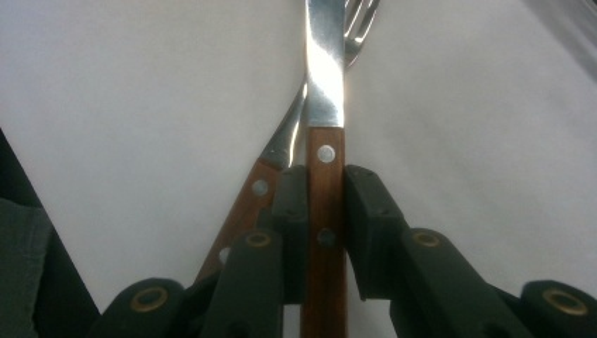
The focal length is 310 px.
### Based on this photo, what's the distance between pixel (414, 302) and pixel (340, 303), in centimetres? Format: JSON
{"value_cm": 2.9}

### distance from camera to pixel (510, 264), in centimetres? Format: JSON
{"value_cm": 11.7}

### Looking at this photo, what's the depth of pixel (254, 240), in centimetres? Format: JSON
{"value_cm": 6.8}

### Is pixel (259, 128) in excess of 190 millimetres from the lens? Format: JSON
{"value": false}

